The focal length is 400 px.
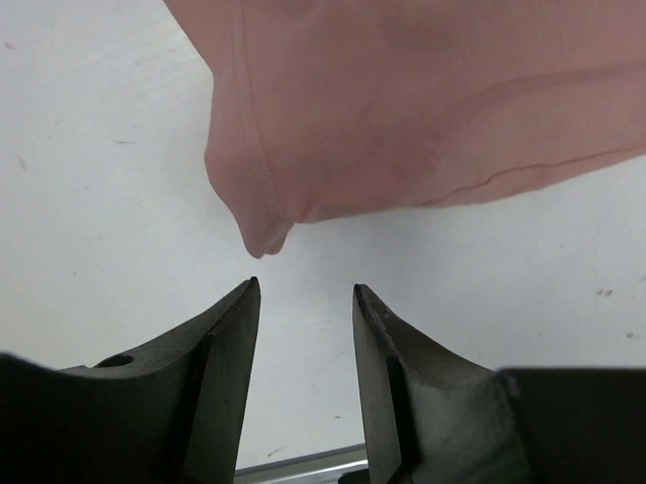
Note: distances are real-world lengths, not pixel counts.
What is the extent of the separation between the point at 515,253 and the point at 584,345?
0.09 metres

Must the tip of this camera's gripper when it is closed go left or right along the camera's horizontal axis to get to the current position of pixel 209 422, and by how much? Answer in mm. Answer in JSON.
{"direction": "left", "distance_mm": 18}

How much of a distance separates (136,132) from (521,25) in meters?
0.18

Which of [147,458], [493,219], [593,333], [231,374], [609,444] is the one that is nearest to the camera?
[609,444]

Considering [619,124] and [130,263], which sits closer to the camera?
[619,124]

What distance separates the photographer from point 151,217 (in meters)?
0.20

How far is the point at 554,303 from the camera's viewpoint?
9.03 inches

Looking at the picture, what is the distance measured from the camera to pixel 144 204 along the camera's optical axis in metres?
0.20

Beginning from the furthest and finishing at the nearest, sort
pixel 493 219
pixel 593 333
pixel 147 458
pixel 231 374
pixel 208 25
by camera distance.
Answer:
1. pixel 593 333
2. pixel 493 219
3. pixel 208 25
4. pixel 231 374
5. pixel 147 458

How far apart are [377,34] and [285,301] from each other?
5.68 inches

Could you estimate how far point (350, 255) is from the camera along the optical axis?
0.21 m

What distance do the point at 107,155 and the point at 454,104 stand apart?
16.5cm

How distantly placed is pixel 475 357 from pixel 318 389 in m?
0.10

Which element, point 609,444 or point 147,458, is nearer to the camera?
point 609,444

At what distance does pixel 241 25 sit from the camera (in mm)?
162

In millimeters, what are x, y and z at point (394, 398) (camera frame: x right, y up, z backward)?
(12, -25, -65)

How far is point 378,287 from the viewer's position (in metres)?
0.22

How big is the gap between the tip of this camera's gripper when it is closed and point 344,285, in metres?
0.08

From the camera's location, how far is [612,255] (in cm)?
21.5

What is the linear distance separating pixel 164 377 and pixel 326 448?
265 millimetres

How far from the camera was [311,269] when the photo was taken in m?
0.22

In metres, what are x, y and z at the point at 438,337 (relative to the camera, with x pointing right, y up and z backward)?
(0.072, -0.057, -0.241)

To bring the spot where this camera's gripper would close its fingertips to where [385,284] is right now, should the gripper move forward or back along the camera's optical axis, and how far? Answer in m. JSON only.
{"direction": "forward", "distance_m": 0.074}

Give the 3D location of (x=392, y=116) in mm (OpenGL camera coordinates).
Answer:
(31, 56, -171)

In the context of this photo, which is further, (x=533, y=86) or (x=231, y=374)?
(x=533, y=86)

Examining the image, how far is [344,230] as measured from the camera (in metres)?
0.21

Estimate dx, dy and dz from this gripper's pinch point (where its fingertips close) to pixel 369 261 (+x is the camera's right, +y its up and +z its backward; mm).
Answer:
(32, 8, -67)
